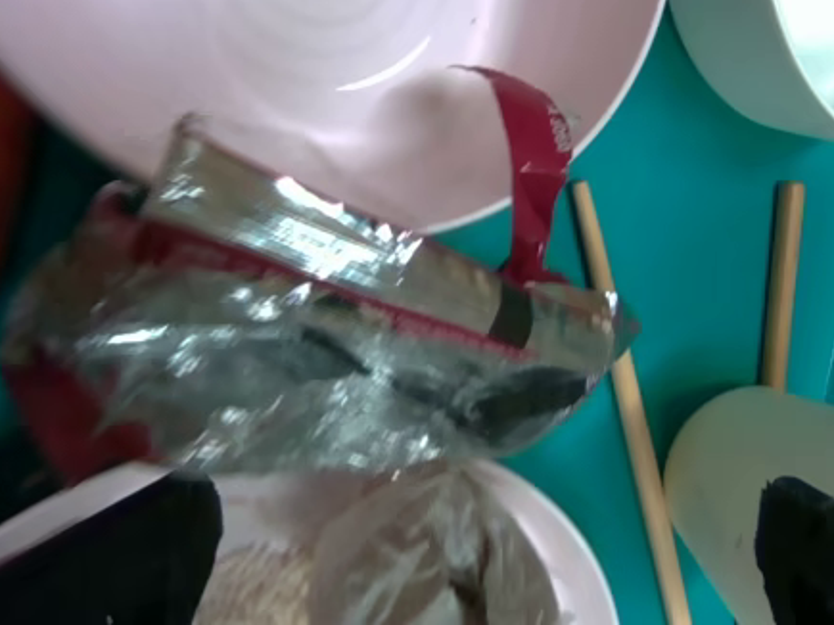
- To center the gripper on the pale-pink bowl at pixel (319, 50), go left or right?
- Left.
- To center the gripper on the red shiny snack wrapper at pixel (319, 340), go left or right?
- Left.
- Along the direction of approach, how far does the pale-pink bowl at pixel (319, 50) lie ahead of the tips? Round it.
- 3 in.
